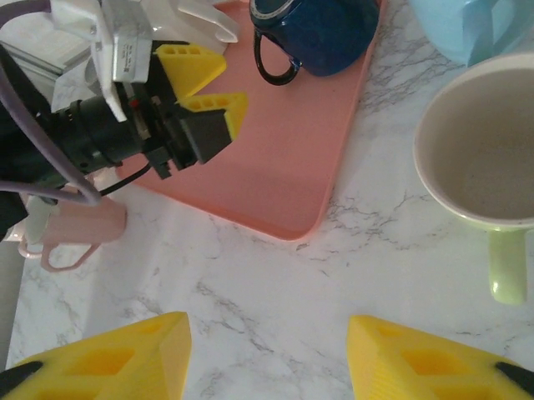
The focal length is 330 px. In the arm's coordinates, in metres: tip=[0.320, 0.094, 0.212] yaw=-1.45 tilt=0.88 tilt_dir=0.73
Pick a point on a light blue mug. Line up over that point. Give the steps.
Light blue mug: at (470, 31)
Going straight down, the gripper lands at: (417, 303)
Error right in the picture ≈ 0.062 m
Error up in the picture ≈ 0.146 m
Picture right, in the arm's axes = (cos(yaw), sin(yaw)) = (cos(-1.45), sin(-1.45)) = (0.121, -0.993)
Picture up, in the arm's axes = (-sin(yaw), cos(yaw)) = (0.993, 0.121)
Move = error right · picture right + error up · picture up = 0.062 · (0.121, -0.993) + 0.146 · (0.993, 0.121) = (0.152, -0.044) m
New position = tip + move = (0.320, 0.094) + (0.152, -0.044) = (0.472, 0.050) m
Length of the move = √(0.152² + (-0.044)²) = 0.158 m
Lined up before the move (within 0.02 m)? 0.158 ≥ 0.02, so no
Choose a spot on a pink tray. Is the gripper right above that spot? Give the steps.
Pink tray: at (269, 183)
Going straight down, the gripper lands at: (417, 303)
Error right in the picture ≈ -0.133 m
Error up in the picture ≈ 0.120 m
Picture right, in the arm's axes = (cos(yaw), sin(yaw)) = (cos(-1.45), sin(-1.45)) = (0.121, -0.993)
Picture up, in the arm's axes = (-sin(yaw), cos(yaw)) = (0.993, 0.121)
Move = error right · picture right + error up · picture up = -0.133 · (0.121, -0.993) + 0.120 · (0.993, 0.121) = (0.103, 0.147) m
New position = tip + move = (0.320, 0.094) + (0.103, 0.147) = (0.423, 0.241) m
Length of the move = √(0.103² + 0.147²) = 0.179 m
Lined up (within 0.02 m)? 0.179 ≥ 0.02, so no
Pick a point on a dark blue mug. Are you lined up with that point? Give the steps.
Dark blue mug: at (323, 35)
Going straight down, the gripper lands at: (417, 303)
Error right in the picture ≈ -0.036 m
Error up in the picture ≈ 0.215 m
Picture right, in the arm's axes = (cos(yaw), sin(yaw)) = (cos(-1.45), sin(-1.45)) = (0.121, -0.993)
Picture up, in the arm's axes = (-sin(yaw), cos(yaw)) = (0.993, 0.121)
Move = error right · picture right + error up · picture up = -0.036 · (0.121, -0.993) + 0.215 · (0.993, 0.121) = (0.209, 0.062) m
New position = tip + move = (0.320, 0.094) + (0.209, 0.062) = (0.529, 0.156) m
Length of the move = √(0.209² + 0.062²) = 0.218 m
Lined up (within 0.02 m)? 0.218 ≥ 0.02, so no
